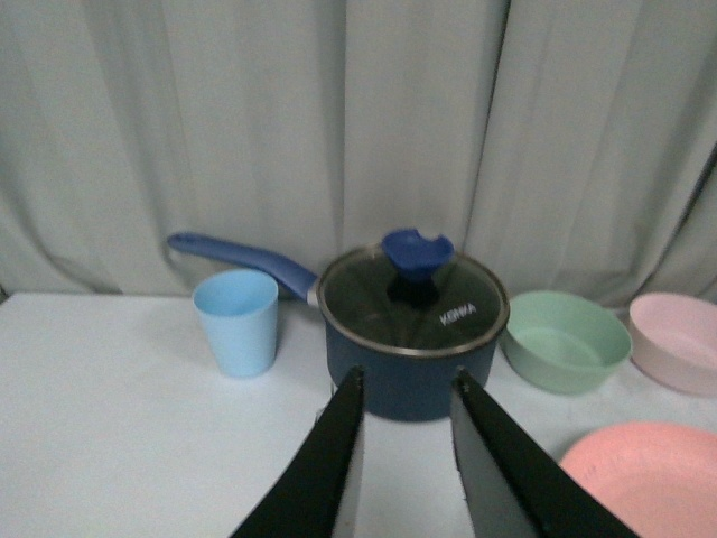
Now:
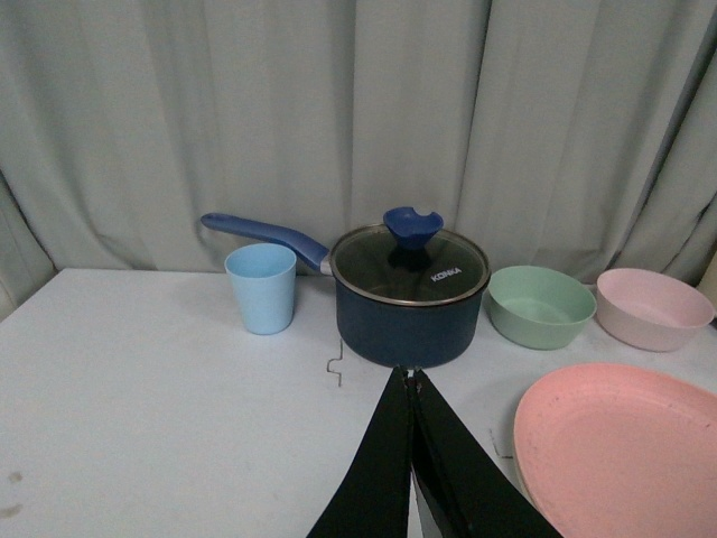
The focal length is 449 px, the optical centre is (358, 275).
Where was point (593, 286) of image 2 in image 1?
[621, 311]
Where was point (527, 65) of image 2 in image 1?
[556, 58]
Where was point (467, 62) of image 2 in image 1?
[483, 54]
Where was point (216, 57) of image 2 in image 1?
[176, 49]
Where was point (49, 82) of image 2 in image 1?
out of view
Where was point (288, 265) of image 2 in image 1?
[269, 298]
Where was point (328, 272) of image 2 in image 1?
[316, 307]
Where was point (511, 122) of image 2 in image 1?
[534, 127]
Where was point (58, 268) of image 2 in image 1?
[8, 293]
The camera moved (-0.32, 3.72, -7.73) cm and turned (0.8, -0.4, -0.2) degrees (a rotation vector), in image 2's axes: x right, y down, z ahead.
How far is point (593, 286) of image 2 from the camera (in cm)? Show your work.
Same point in image 1: (621, 311)
Lens distortion: small
With the camera's turn undone = (621, 311) rotated by (-0.8, 0.4, 0.2) degrees = (625, 318)
Shift in x = 625 - 593 = 32 px
Pixels from centre = 625 - 358 = 267 px
Depth = (focal length * move right - pixels from centre * move ahead) / shift = (449 * (-0.32) - 267 * (-7.73)) / 32 = (-143.68 - (-2063.91)) / 32 = 1920.23 / 32 = 60.0 cm
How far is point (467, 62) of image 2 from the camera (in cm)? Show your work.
Same point in image 1: (483, 54)
Lens distortion: small
With the camera's turn undone = (483, 54) rotated by (-0.8, 0.4, 0.2) degrees = (486, 62)
Shift in x = 486 - 467 = 19 px
Pixels from centre = 486 - 358 = 128 px
Depth = (focal length * move right - pixels from centre * move ahead) / shift = (449 * (-0.32) - 128 * (-7.73)) / 19 = (-143.68 - (-989.44)) / 19 = 845.76 / 19 = 44.5 cm
